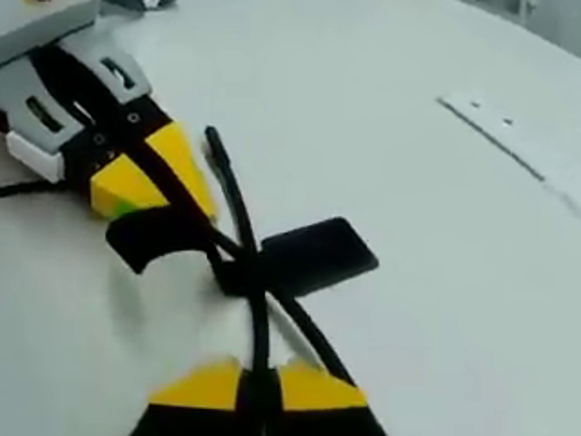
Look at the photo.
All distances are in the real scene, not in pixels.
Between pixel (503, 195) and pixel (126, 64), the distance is 0.235 m.
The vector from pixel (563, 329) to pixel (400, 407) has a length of 0.095 m.
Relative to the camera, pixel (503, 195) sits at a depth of 0.213 m.
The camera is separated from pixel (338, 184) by 0.209 m.
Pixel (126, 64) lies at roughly 0.176 m from the camera.
